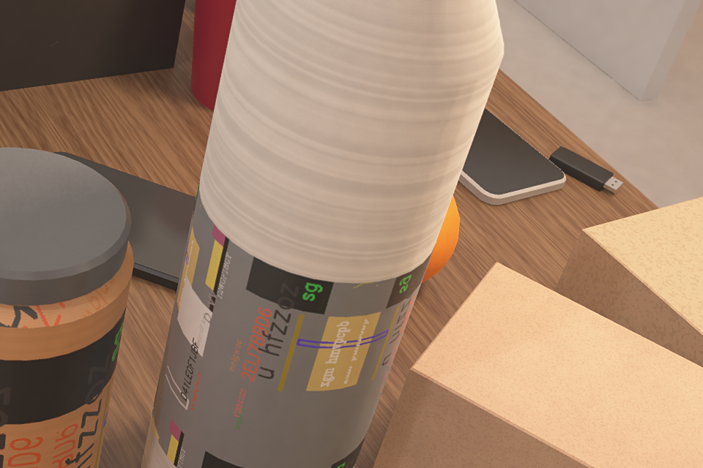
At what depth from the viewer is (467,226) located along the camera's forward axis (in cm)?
72.0

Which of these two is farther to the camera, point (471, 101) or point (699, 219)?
point (699, 219)

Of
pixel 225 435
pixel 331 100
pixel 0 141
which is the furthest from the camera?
pixel 0 141

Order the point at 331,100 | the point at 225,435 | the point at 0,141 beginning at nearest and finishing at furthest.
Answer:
the point at 331,100 < the point at 225,435 < the point at 0,141

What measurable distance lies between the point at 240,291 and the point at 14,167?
0.315 feet

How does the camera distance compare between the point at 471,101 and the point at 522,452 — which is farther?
the point at 522,452

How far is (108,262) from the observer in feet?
1.301

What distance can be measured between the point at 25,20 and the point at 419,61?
41.4cm

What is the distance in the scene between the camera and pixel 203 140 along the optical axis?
72.5 centimetres

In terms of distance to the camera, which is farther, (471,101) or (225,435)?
(225,435)

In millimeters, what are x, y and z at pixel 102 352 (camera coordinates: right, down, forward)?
(-89, 42, 419)

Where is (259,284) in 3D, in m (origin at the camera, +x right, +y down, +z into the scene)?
(-0.031, 0.017, 0.394)

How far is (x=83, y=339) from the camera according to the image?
1.324 feet

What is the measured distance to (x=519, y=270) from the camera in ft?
2.283

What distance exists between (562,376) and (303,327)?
135 millimetres

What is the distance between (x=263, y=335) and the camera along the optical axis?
1.329 ft

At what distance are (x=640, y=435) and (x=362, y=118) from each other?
0.644ft

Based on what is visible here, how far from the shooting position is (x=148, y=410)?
53.5cm

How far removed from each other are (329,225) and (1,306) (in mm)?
111

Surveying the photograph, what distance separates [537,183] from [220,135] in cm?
41.2

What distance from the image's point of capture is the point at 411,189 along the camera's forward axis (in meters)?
0.374

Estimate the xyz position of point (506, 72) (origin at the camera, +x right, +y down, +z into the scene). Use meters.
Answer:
(0.372, -0.390, 2.815)

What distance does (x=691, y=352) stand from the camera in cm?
59.6
